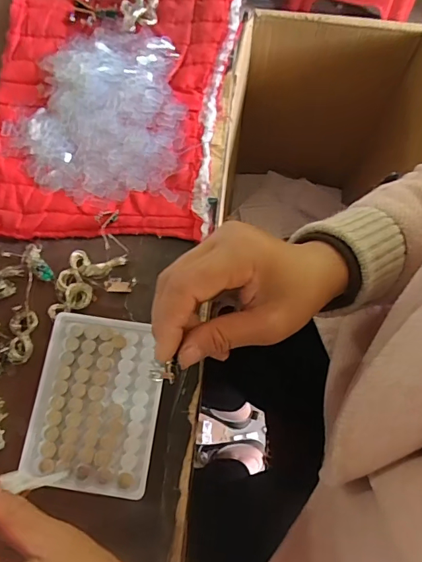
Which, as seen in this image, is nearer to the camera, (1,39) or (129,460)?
(129,460)

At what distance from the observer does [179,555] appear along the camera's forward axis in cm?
30.1

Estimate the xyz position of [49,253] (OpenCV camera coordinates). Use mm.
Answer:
(-145, -23, 381)

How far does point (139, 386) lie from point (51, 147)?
0.23m

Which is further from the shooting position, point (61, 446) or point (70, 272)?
point (70, 272)

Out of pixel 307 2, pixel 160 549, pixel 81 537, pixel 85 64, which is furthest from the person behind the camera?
pixel 307 2

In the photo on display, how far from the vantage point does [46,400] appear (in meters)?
0.33

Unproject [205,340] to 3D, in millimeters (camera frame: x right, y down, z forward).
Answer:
(-3, 34, 244)

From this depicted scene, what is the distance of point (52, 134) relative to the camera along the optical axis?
401mm

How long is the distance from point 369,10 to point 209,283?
4.898 ft

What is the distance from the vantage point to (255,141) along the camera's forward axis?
1115 millimetres

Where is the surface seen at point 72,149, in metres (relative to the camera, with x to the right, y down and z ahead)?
(-0.129, -0.121, 0.404)

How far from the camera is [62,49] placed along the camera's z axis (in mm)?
441

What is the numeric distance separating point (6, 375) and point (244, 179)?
0.95 meters

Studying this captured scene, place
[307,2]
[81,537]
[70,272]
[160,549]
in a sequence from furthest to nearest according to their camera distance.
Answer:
1. [307,2]
2. [70,272]
3. [160,549]
4. [81,537]

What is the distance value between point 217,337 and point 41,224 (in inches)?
8.60

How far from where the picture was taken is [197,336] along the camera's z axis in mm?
243

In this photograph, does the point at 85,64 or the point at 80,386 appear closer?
the point at 80,386

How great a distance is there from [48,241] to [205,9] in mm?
293

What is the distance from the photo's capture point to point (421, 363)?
0.751ft

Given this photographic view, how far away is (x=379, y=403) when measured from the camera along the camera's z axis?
0.25 metres

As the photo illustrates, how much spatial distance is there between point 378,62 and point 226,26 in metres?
0.52

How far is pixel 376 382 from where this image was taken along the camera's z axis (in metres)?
0.26
